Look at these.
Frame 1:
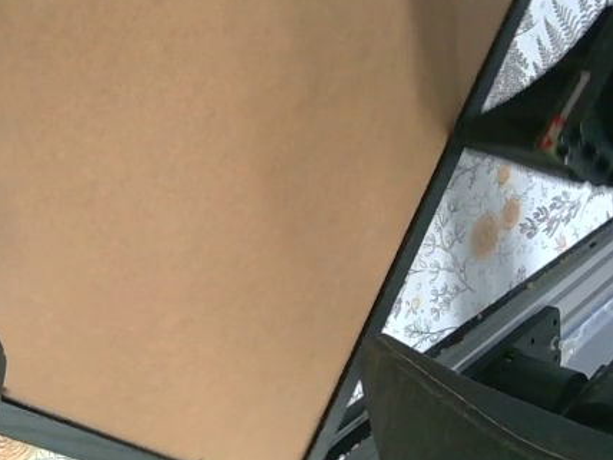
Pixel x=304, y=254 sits 39.1 cm from the camera.
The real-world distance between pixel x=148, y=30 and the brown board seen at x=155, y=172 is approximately 6.9 cm.
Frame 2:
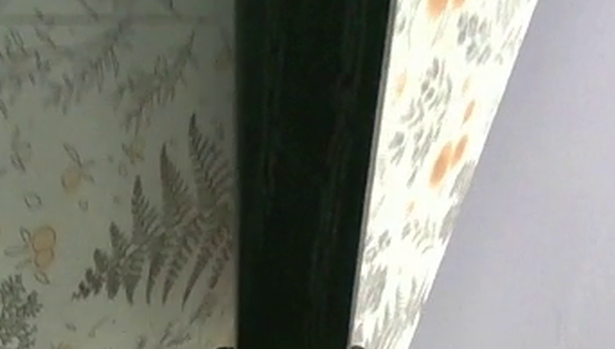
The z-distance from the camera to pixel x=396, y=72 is 50.2 cm.
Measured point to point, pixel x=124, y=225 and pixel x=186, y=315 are 8.4 cm apart.
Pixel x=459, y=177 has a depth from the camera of 71.1 cm.
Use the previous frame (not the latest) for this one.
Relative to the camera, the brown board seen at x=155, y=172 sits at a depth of 30.8 cm.
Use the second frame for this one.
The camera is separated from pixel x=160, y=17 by 28.9 cm.
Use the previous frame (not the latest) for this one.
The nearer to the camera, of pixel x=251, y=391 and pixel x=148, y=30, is pixel x=148, y=30.
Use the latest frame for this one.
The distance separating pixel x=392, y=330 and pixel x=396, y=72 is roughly 29.6 cm.
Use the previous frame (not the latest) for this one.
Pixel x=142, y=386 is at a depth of 31.9 cm.
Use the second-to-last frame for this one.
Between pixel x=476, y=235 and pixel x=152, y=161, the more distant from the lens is pixel x=476, y=235.
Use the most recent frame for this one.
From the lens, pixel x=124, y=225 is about 31.2 cm away.
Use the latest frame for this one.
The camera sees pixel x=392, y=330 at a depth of 71.1 cm.
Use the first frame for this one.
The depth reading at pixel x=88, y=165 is 28.2 cm.
